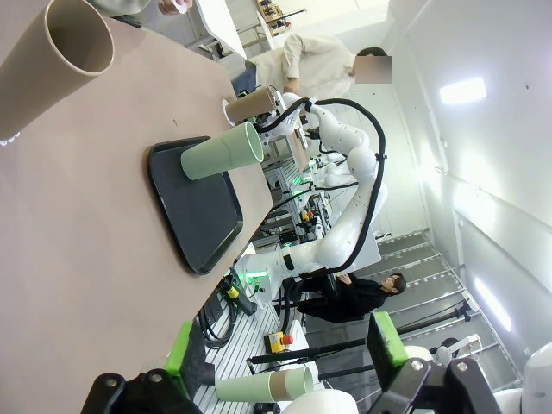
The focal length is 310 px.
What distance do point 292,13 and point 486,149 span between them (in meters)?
3.000

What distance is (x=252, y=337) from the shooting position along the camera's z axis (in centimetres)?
102.5

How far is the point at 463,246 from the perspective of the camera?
3828 mm

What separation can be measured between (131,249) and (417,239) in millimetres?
5517

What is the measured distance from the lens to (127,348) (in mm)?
352

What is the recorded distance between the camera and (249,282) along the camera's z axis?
110.2 cm

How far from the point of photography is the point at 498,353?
2.348 metres

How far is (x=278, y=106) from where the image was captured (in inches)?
43.59

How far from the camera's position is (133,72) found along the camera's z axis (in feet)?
1.729

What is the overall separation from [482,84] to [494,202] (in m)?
1.175

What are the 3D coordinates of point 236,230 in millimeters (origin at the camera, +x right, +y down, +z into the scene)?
(-96, 54, 801)

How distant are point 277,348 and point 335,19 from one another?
3.871 meters

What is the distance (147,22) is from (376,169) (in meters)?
2.560

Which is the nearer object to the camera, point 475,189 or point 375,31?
point 475,189

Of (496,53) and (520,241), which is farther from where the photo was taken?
(520,241)

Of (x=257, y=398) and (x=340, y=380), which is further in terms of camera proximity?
(x=340, y=380)

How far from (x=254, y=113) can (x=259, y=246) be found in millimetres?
1771

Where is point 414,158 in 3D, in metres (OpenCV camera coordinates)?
(2.366, -0.865, 4.846)

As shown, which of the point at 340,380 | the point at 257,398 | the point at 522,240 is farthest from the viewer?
the point at 340,380

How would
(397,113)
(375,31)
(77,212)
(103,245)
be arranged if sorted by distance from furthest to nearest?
(397,113) → (375,31) → (103,245) → (77,212)

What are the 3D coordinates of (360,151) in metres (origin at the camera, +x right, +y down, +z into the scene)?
(0.317, -0.214, 1.104)

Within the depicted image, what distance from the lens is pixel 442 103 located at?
313.7cm

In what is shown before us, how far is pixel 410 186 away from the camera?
4.977 meters
